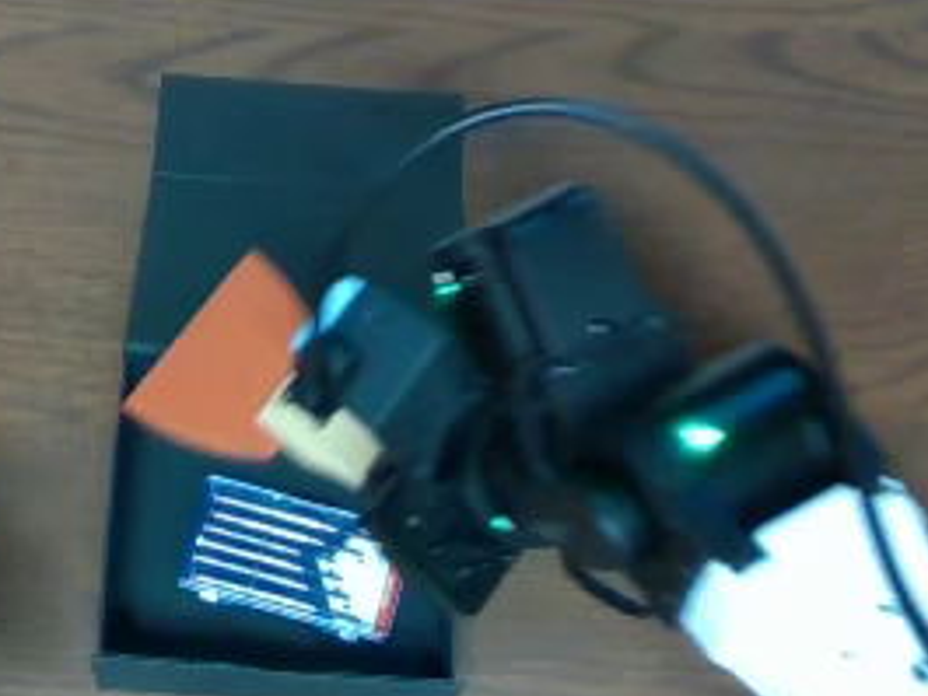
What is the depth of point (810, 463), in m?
0.483
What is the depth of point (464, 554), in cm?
65.5
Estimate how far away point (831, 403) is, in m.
0.491
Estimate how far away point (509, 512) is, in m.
0.611
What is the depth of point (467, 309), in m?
0.566
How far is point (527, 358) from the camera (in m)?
0.558
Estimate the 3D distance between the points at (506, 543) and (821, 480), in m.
0.170
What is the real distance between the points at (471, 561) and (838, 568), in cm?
20.4
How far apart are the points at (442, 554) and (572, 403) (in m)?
0.129
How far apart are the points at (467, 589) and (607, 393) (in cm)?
13.9
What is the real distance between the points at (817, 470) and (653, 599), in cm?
6.9
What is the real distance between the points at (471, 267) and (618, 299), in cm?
5.2
